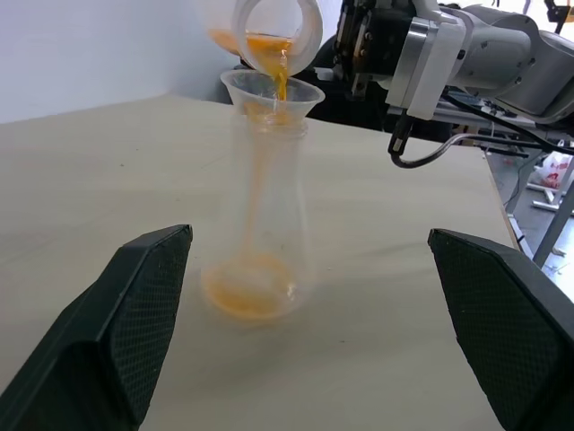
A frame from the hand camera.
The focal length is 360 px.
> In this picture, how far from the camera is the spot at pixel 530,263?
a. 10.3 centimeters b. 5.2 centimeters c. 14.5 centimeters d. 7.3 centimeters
d
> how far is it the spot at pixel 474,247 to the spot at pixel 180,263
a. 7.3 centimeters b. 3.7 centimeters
a
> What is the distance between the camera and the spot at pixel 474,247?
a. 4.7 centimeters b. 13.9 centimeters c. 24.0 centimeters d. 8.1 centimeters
d
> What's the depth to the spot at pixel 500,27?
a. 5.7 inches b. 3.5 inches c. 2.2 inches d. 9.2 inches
d
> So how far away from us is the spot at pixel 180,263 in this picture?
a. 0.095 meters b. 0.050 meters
a
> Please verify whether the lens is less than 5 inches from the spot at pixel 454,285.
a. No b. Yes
b
